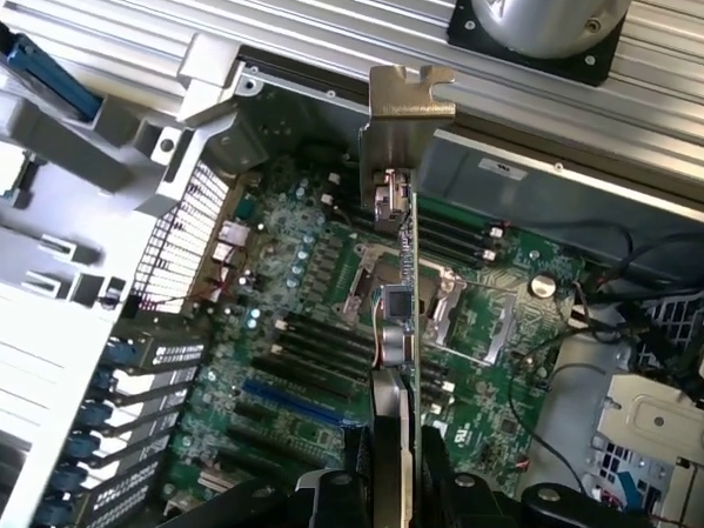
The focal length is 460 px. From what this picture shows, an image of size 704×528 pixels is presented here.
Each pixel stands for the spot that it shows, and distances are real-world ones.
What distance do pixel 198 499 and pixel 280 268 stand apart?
20.8cm

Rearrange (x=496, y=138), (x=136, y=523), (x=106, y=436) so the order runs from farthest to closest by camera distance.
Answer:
(x=136, y=523)
(x=106, y=436)
(x=496, y=138)

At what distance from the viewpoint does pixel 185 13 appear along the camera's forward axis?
48.1 centimetres

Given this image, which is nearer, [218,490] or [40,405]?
[218,490]

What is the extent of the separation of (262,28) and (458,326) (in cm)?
35.5

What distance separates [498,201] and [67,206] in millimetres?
402

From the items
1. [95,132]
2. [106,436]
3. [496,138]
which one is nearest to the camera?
[496,138]

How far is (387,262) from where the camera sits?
0.406 meters

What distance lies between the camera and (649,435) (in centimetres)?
29.8

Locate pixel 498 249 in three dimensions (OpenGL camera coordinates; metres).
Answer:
(0.128, 0.012, -0.404)

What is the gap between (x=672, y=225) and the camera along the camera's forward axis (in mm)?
274

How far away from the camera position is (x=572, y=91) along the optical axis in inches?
17.51

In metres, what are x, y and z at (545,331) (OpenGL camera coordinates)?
(0.166, -0.057, -0.392)

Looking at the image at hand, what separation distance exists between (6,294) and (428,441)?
479 millimetres

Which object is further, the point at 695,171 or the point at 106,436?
the point at 695,171

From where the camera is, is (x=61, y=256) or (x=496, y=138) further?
(x=61, y=256)

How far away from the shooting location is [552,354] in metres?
0.387

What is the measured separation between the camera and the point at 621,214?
0.954 ft

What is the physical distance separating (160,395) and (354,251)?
194 millimetres

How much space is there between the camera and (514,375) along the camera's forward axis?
1.257ft

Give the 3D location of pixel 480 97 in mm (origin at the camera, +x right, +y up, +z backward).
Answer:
(125, 162, -449)

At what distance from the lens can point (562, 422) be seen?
0.392 metres

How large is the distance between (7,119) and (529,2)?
417 mm
